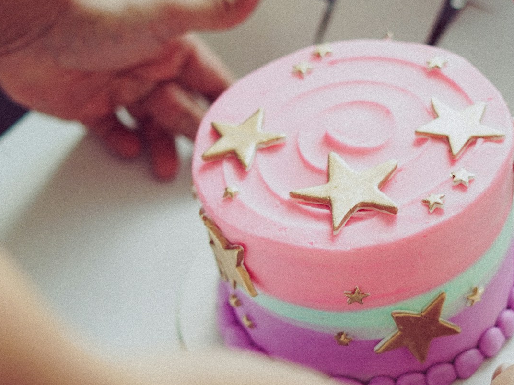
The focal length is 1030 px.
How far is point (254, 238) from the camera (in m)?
0.460
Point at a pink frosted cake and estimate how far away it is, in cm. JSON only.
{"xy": [365, 213], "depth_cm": 45.5}
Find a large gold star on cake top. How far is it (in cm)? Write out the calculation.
Location: (350, 190)
Edges: (289, 196), (396, 168)
Apparent span = √((396 − 289)² + (196 − 168)²) = 111 px
Real span ≈ 4.9 cm
Distance from the camera = focal length × real span / apparent span = 1030 × 4.9 / 111 = 45.5 cm
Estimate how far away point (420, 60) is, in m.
0.512
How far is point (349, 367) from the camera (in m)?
0.496
